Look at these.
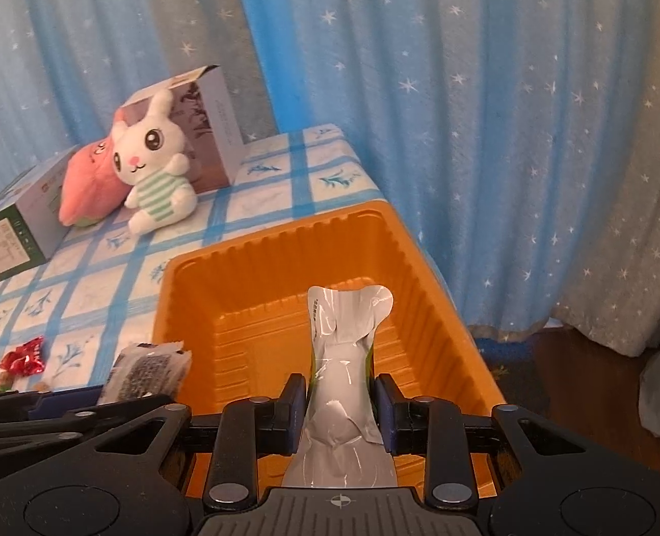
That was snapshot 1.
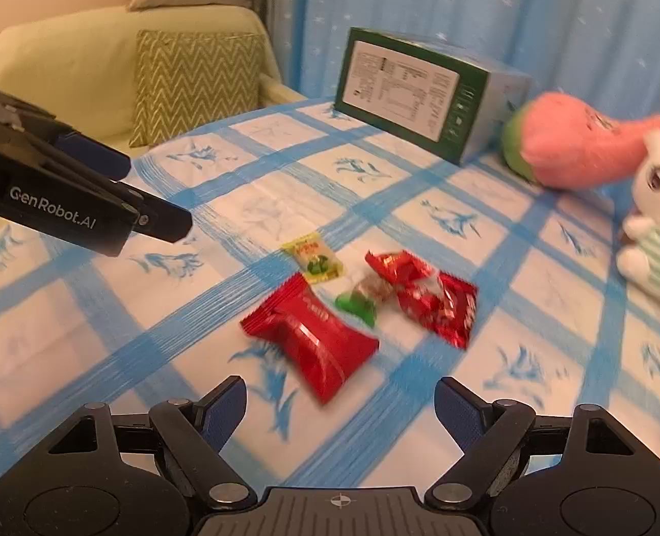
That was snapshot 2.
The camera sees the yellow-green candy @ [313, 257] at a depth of 10.7 inches.
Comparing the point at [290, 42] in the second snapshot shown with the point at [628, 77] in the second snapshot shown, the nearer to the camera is the point at [628, 77] in the second snapshot shown.
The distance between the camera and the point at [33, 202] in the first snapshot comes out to 20.8 inches.
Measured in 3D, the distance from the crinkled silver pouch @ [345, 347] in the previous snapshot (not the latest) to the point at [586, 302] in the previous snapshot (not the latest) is 46.3 inches.
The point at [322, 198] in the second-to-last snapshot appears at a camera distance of 19.9 inches.
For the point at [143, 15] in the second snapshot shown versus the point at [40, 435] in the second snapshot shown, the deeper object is the point at [143, 15] in the second snapshot shown.
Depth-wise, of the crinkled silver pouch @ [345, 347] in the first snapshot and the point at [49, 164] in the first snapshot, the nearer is the crinkled silver pouch @ [345, 347] in the first snapshot.
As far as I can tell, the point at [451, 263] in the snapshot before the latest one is 35.7 inches from the camera.
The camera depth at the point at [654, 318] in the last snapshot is 11.5 inches.
